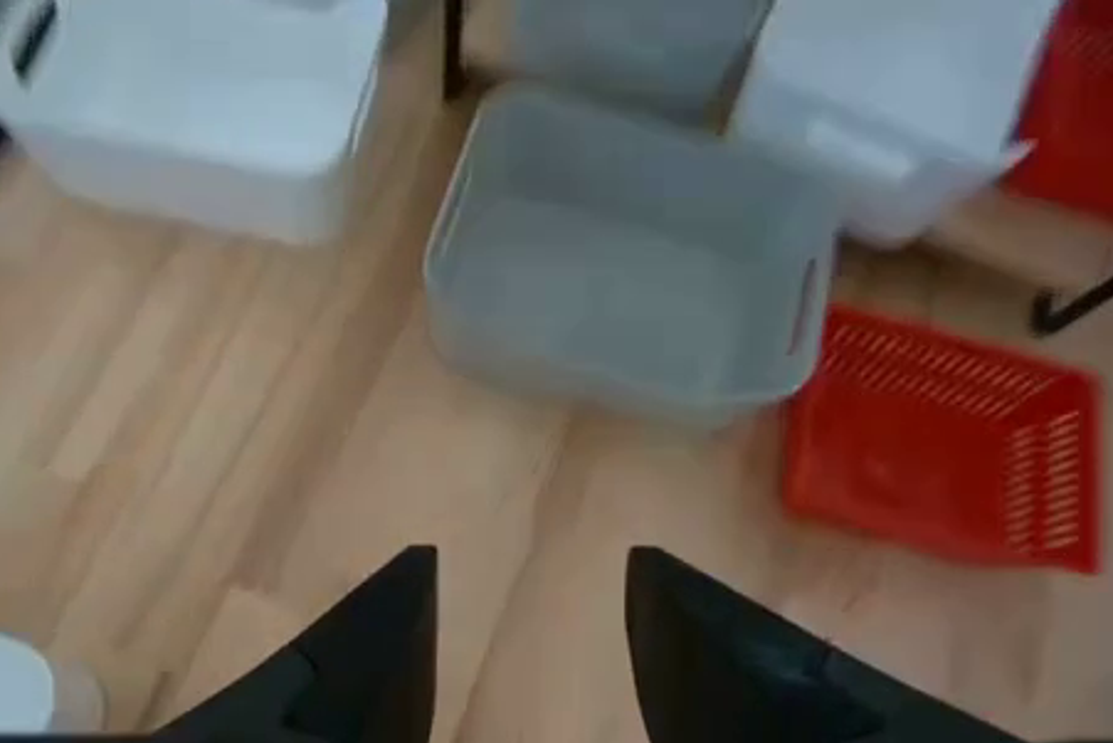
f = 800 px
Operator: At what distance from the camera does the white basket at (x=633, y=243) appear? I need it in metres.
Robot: 0.491 m from the camera.
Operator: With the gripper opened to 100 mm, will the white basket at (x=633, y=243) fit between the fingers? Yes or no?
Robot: no
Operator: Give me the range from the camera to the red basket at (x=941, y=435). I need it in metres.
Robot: 0.462 m from the camera.
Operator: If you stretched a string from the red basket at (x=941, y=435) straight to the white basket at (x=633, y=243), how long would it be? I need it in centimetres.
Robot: It comes to 21.3 cm.
